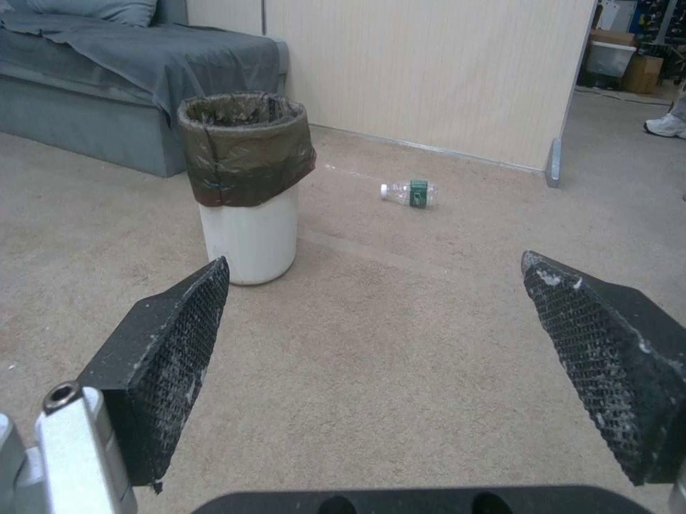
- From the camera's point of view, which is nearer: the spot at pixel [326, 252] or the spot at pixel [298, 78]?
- Going with the spot at pixel [326, 252].
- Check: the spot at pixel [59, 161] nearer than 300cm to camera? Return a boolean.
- true
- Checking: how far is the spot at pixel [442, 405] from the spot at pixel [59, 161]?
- Around 134.9cm.
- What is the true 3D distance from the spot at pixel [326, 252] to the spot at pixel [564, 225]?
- It comes to 76.2cm.
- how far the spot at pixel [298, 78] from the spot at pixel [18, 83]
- Estimated: 107.1cm.
